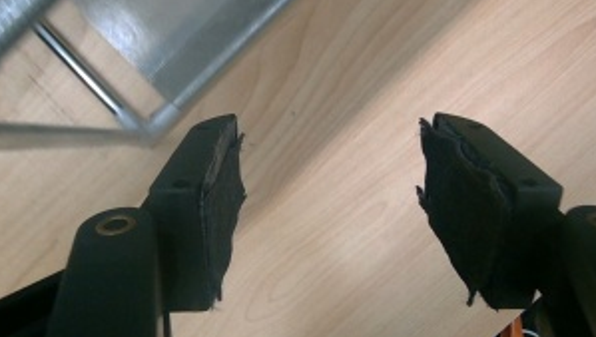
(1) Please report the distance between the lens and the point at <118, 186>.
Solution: The depth is 11.7in.
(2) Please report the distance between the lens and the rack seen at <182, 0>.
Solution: The depth is 11.1in.
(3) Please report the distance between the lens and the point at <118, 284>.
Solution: The depth is 2.5in.
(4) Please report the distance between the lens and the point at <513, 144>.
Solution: The depth is 11.7in.
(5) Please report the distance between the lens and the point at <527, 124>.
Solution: The depth is 11.6in.
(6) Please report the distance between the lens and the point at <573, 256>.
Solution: The depth is 2.7in.
